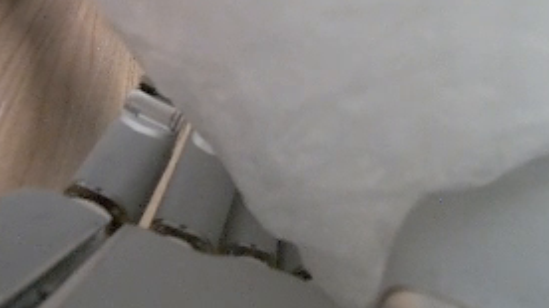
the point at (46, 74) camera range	11 in
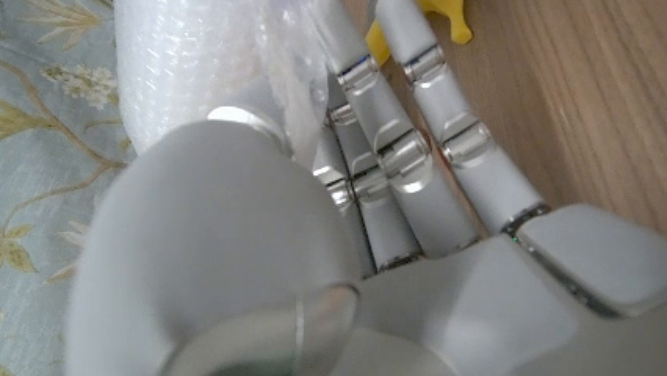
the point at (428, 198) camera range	4 in
